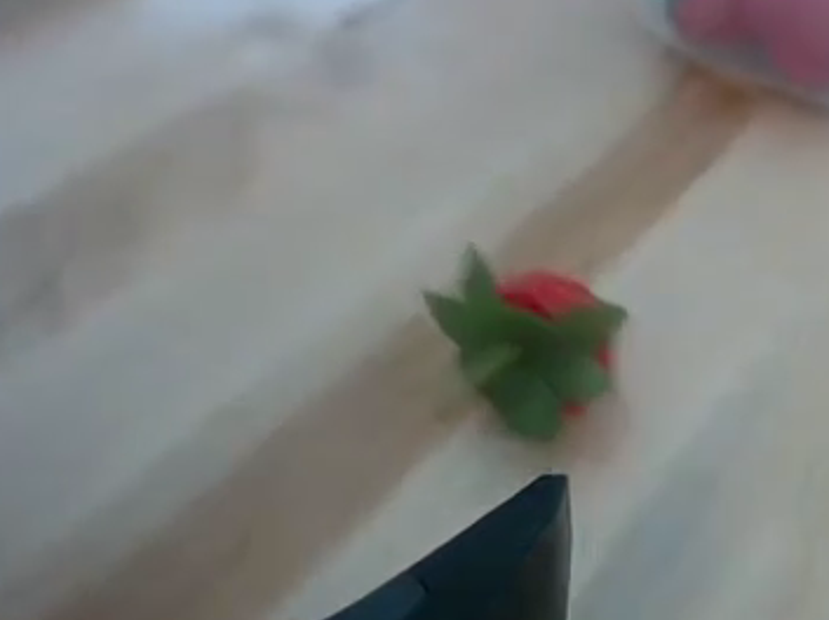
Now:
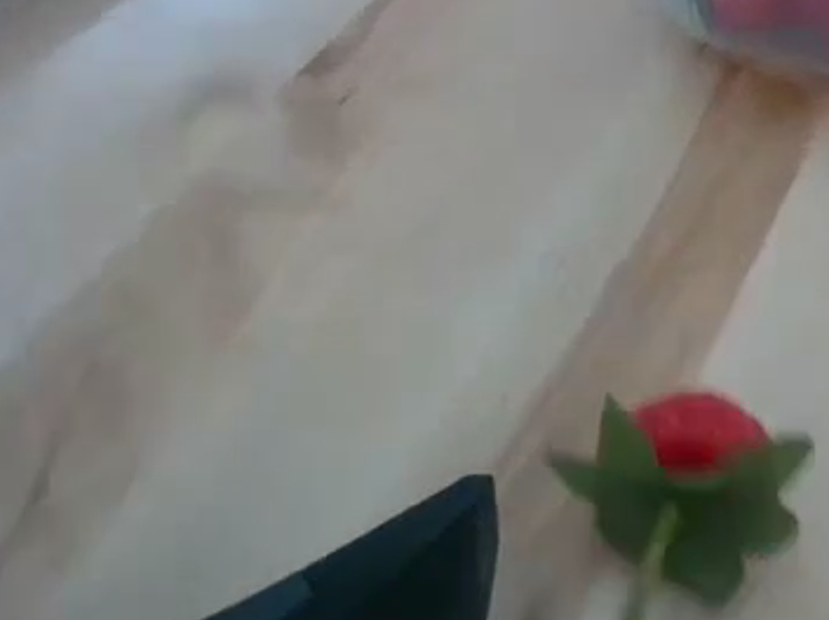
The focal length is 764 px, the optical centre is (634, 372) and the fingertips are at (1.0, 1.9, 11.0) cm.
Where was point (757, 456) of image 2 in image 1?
[580, 313]
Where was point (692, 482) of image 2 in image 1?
[525, 324]
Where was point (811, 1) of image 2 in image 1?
[759, 20]
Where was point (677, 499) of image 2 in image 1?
[518, 342]
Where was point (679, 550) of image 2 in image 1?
[506, 379]
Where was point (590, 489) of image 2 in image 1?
[452, 326]
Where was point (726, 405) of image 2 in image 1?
[573, 283]
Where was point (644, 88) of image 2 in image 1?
[612, 75]
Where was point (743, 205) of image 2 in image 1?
[666, 174]
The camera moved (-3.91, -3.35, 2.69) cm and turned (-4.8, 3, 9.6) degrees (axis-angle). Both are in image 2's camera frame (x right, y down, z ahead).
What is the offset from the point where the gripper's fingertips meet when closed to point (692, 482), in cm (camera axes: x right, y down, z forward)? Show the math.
In image 1: (525, 324)
Lens distortion: small
With the camera's turn undone = (525, 324) rotated by (4.8, -3, -9.6) degrees = (471, 281)
Shift in x = 471 - 692 = -221 px
Pixels from centre = 471 - 634 = -163 px
Depth = (focal length * move right - pixels from centre * move ahead) / shift = (764 * (-3.91) - (-163) * 2.69) / (-221) = (-2987.24 - (-438.47)) / (-221) = -2548.77 / (-221) = 11.5 cm
Right of the camera = (x - centre x) * depth / focal length = (692 - 634) * 11.5 / 764 = 0.9 cm
Down from the camera = (y - centre y) * depth / focal length = (482 - 372) * 11.5 / 764 = 1.7 cm
Offset = (right, down, depth) - fingertips = (0.9, 1.7, 11.5) - (1.0, 1.9, 11.0) = (-0.1, -0.2, 0.5) cm
Is that point where the fingertips would close? maybe
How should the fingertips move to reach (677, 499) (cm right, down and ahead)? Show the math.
In image 1: (518, 342)
Lens distortion: small
With the camera's turn undone = (518, 342) rotated by (4.8, -3, -9.6) degrees = (467, 301)
Shift in x = 467 - 677 = -210 px
Pixels from centre = 467 - 634 = -167 px
Depth = (focal length * move right - pixels from centre * move ahead) / shift = (764 * (-3.91) - (-167) * 2.69) / (-210) = (-2987.24 - (-449.23)) / (-210) = -2538.01 / (-210) = 12.1 cm
Right of the camera = (x - centre x) * depth / focal length = (677 - 634) * 12.1 / 764 = 0.7 cm
Down from the camera = (y - centre y) * depth / focal length = (499 - 372) * 12.1 / 764 = 2.0 cm
Offset = (right, down, depth) - fingertips = (0.7, 2.0, 12.1) - (1.0, 1.9, 11.0) = (-0.3, 0.1, 1.1) cm
Is that point where the fingertips would close? maybe
